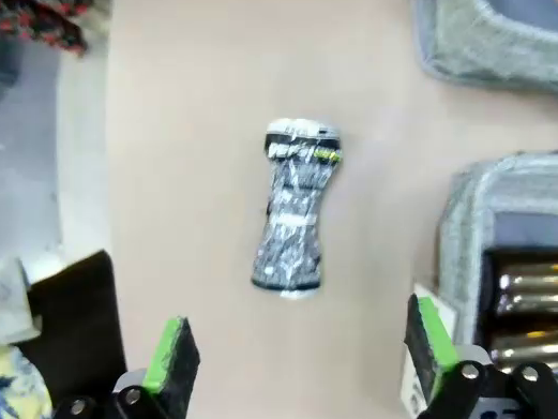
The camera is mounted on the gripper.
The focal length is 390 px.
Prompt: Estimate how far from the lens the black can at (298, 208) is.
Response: 28.0 centimeters.

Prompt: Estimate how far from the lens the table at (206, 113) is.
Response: 33.8 centimeters.

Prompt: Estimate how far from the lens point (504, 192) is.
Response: 26.6 centimeters.

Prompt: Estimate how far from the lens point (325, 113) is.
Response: 30.9 centimeters.

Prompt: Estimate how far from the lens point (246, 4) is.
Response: 31.9 centimeters.

